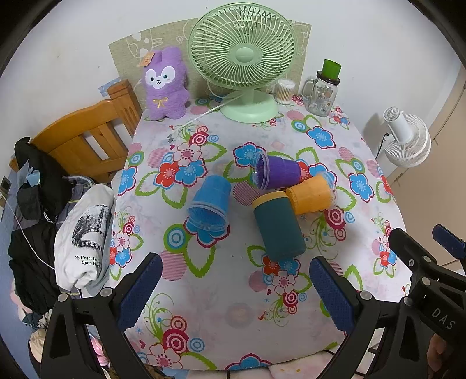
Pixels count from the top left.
(1) Left or right: which way does the green lid travel to reach the blue cup seen at (209,204) in this shot?
a) left
b) right
Solution: a) left
(2) Compared to the green desk fan, is the green lid more to the left or to the right in this photo?
a) right
b) left
Solution: a) right
(3) Should the green lid go down or up in the frame in order to reach the blue cup seen at (209,204)?
a) down
b) up
Solution: a) down
(4) Which way must the purple cup seen at (272,171) move to reach the purple plush toy, left or right?
a) left
b) right
Solution: a) left
